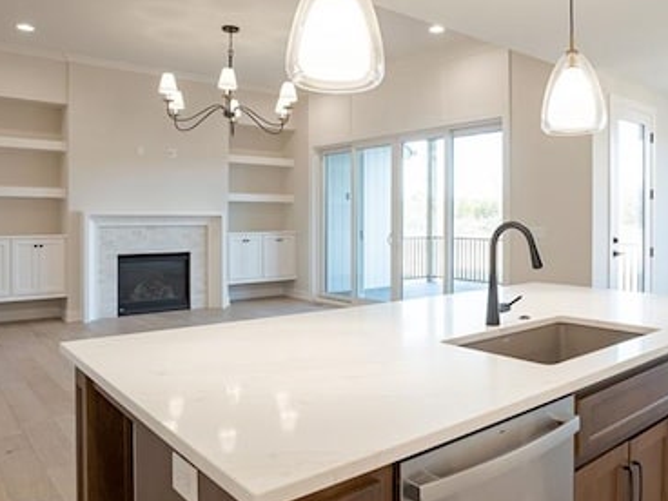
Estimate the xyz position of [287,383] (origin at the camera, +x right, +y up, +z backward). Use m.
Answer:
(-0.11, -0.32, -1.44)

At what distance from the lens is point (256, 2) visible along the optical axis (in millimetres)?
4818

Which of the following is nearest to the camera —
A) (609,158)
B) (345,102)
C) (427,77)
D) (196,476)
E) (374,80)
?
(196,476)

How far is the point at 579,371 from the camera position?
4.79ft

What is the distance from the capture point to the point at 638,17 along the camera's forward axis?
3660 millimetres

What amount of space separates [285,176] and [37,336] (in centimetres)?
401

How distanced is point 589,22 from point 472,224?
108 inches

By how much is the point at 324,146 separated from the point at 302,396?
22.7ft

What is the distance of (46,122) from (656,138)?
6.93 m

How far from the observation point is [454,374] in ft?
4.82

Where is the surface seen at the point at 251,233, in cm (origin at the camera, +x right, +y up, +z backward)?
(-114, 26, -839)

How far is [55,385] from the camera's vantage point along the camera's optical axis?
4411 millimetres

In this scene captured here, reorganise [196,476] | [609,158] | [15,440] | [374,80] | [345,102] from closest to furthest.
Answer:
[196,476] < [374,80] < [15,440] < [609,158] < [345,102]

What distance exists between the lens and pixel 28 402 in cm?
406

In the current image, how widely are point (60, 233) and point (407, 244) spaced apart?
410cm

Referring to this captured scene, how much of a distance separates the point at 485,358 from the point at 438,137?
17.0 feet

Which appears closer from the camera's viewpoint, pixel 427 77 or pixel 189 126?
pixel 427 77

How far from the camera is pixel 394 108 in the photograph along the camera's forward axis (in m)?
6.86

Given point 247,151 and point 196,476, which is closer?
point 196,476

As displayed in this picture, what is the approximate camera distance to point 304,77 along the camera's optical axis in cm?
161

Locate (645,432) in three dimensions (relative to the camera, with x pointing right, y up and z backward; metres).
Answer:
(0.97, -0.57, -1.72)

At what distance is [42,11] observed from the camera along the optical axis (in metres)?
5.31

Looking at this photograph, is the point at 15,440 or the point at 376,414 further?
the point at 15,440
